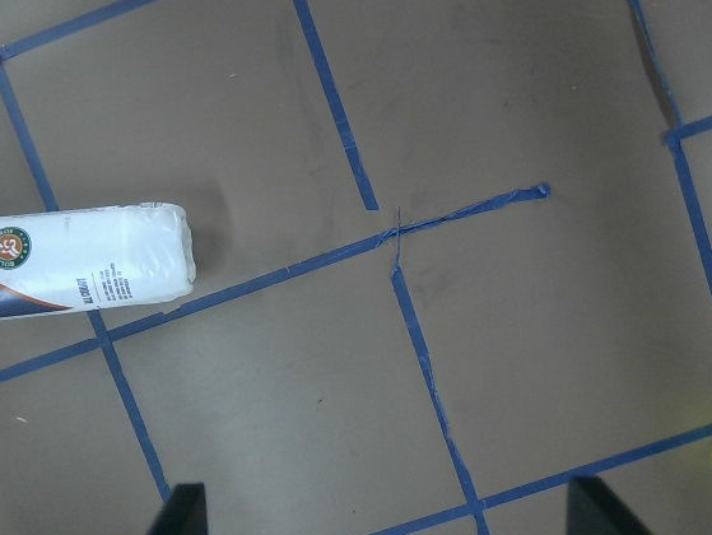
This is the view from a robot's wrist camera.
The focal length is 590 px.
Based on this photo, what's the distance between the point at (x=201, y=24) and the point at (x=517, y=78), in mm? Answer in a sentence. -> Between the point at (x=201, y=24) and the point at (x=517, y=78), the distance is 247 mm.
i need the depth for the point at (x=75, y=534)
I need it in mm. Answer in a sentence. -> The camera is separated from the point at (x=75, y=534) by 498 mm.
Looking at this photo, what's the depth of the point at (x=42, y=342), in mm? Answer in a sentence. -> In camera coordinates, the point at (x=42, y=342) has a depth of 481 mm.
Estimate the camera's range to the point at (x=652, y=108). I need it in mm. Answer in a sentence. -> The distance from the camera to the point at (x=652, y=108) is 464 mm.
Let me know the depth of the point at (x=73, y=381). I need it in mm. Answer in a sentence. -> The point at (x=73, y=381) sits 485 mm from the camera.
